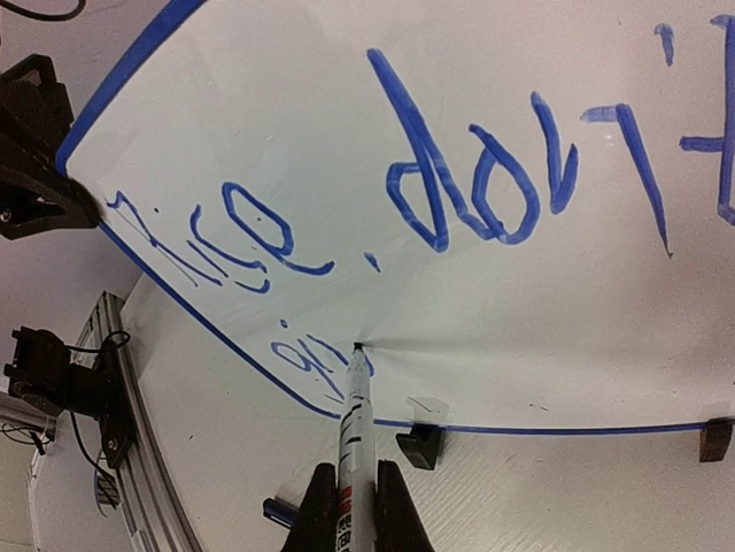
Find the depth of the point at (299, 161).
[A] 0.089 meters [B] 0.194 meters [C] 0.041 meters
A
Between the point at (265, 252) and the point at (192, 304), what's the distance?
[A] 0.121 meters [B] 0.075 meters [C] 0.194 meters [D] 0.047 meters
B
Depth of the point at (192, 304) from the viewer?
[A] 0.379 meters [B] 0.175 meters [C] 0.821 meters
B
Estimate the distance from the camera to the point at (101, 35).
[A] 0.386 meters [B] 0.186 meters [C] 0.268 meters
A
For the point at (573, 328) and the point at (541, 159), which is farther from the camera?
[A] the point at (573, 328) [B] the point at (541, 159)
A
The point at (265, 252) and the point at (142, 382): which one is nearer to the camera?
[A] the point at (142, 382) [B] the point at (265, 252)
B
